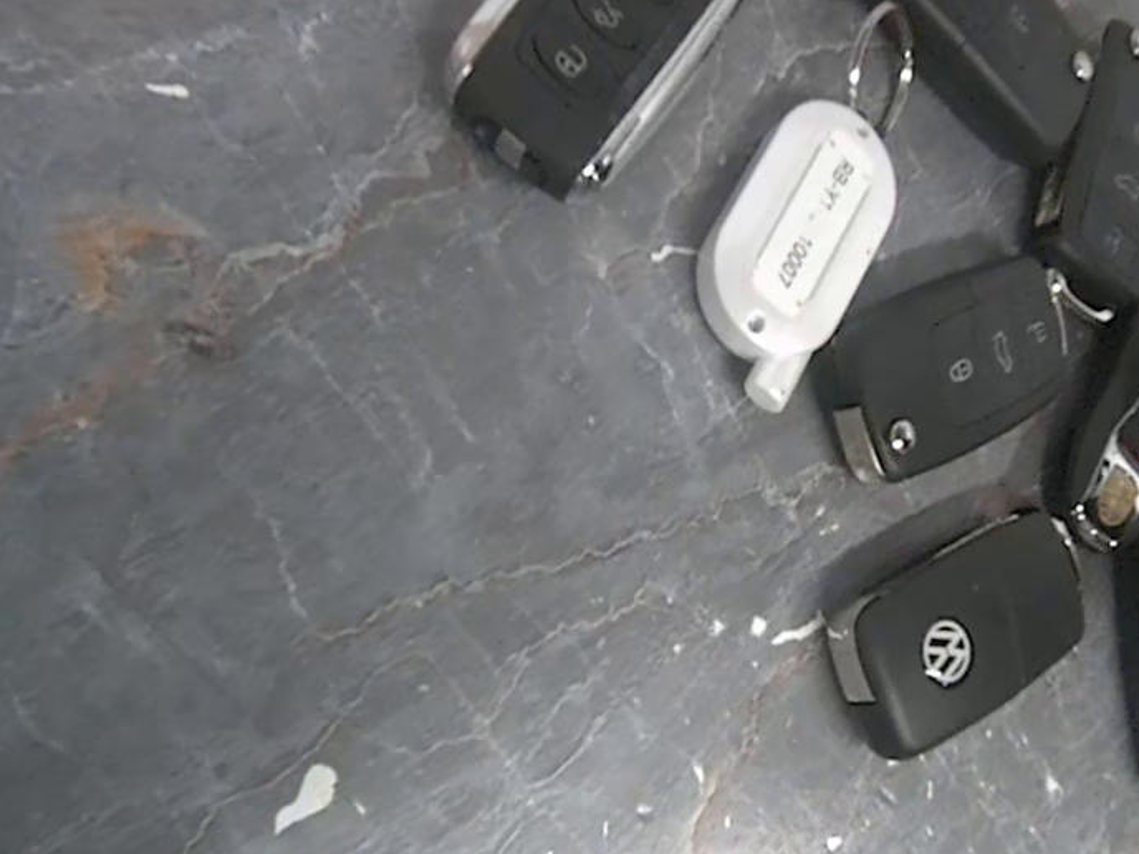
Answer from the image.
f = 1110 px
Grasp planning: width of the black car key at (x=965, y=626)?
Approx. 3.3 cm.

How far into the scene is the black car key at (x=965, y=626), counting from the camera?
Approx. 22.7 cm.

